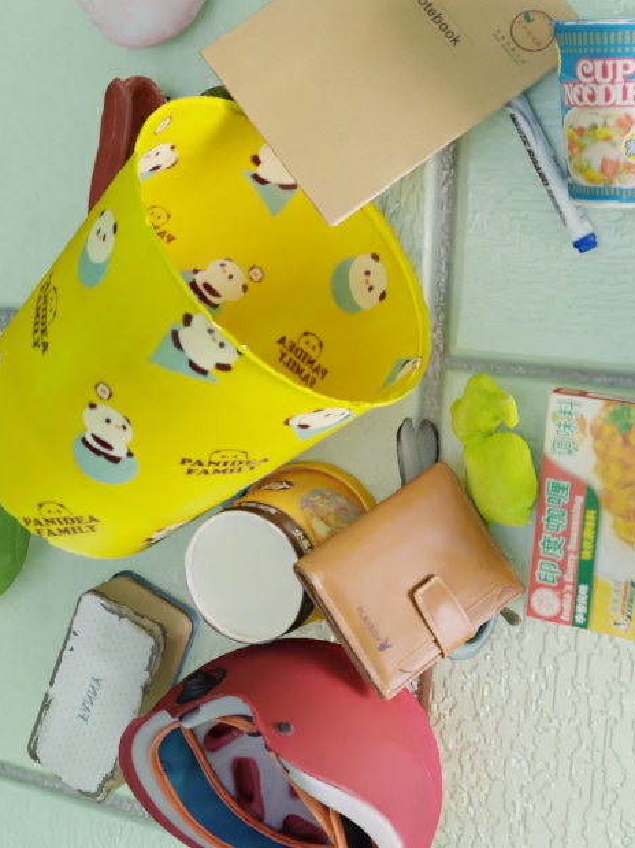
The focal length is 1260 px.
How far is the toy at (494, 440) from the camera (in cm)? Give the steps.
Edges: (475, 374), (514, 527)
Physical span: about 10.6 cm
Span in the image = sqrt((514 - 475)^2 + (527 - 374)^2) = 158 px
Distance from the camera = focal length * physical span / span in the image = 1260 * 10.6 / 158 = 84.5 cm
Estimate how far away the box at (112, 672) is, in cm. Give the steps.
Edges: (154, 585), (58, 777)
Physical span: about 17.2 cm
Span in the image = sqrt((154 - 58)^2 + (777 - 585)^2) = 215 px
Distance from the camera = focal length * physical span / span in the image = 1260 * 17.2 / 215 = 100.8 cm
